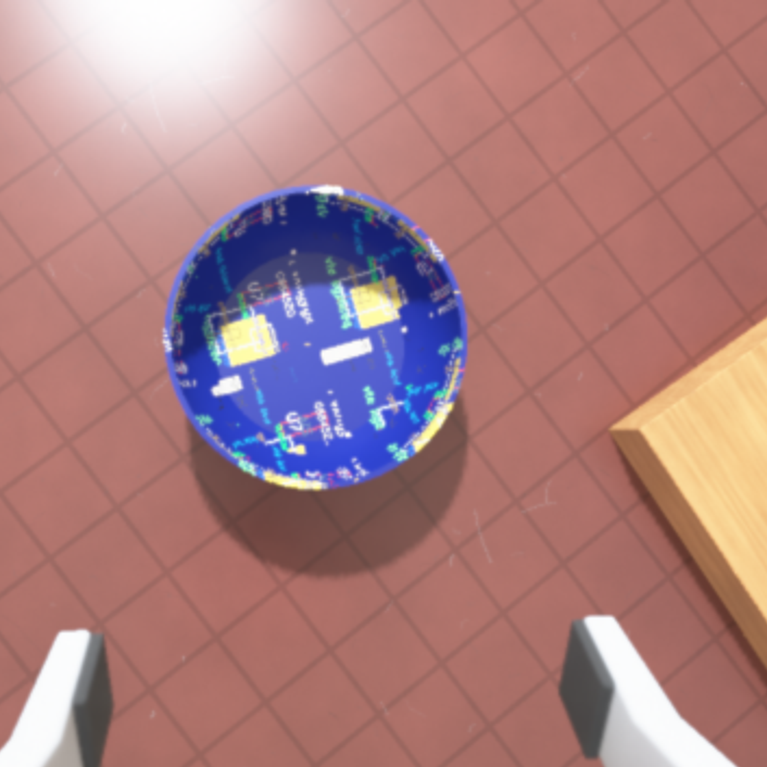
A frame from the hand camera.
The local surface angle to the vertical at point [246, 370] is 90°.
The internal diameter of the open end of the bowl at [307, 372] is 11.0 cm.
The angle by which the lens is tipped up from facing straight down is 10°.
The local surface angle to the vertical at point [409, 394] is 39°.
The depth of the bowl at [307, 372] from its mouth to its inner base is 3.7 cm.
